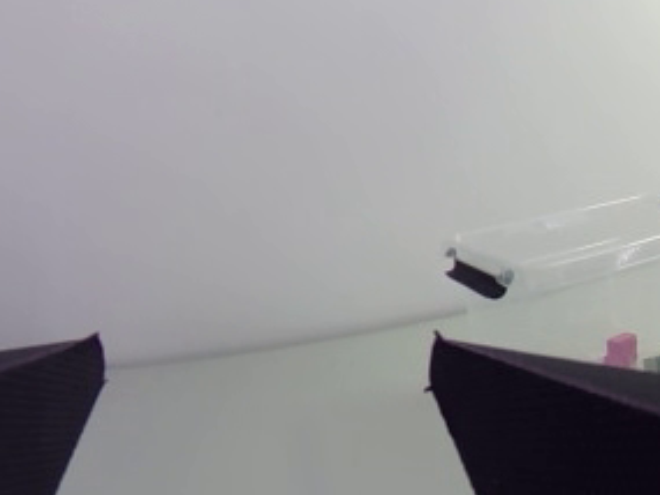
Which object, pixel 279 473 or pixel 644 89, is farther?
pixel 644 89

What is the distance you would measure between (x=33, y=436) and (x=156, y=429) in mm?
543

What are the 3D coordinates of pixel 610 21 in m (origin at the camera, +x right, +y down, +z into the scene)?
(0.515, -0.388, 0.783)

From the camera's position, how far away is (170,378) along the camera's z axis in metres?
0.722

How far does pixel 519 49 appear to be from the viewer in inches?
30.48

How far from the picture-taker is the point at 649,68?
806mm

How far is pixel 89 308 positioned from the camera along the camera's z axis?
76.9cm

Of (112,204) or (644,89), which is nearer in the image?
(112,204)

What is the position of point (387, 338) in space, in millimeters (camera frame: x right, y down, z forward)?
(88, 136, 773)

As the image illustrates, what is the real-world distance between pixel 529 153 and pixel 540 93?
0.336ft

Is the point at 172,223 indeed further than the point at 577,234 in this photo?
Yes

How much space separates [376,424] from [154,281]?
16.79 inches

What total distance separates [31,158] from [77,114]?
106mm

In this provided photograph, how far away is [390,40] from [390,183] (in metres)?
0.220

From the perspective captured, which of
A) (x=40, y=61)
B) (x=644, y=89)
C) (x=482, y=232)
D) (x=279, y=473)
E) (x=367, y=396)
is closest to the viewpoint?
(x=279, y=473)

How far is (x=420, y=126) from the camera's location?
30.61 inches

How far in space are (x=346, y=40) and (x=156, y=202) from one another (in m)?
0.377

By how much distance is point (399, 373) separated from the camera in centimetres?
64.3

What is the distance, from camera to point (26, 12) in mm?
679

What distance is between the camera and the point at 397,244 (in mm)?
803

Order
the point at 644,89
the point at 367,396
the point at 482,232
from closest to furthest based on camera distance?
the point at 482,232 < the point at 367,396 < the point at 644,89

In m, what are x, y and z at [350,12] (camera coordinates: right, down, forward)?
(0.038, -0.353, 0.738)

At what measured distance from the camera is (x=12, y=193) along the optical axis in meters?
0.725
